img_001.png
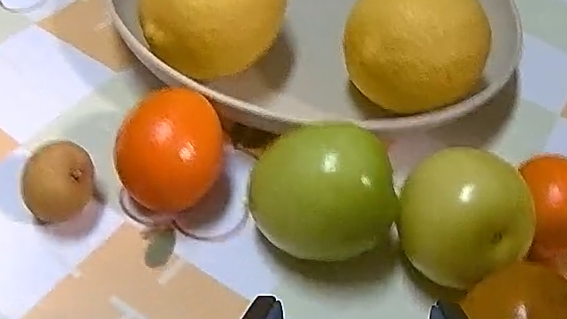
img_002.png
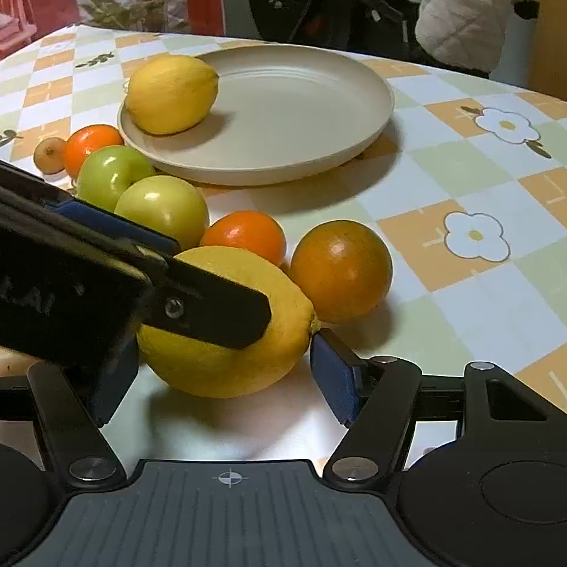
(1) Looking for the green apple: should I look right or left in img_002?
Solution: left
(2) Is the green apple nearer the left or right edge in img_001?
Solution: right
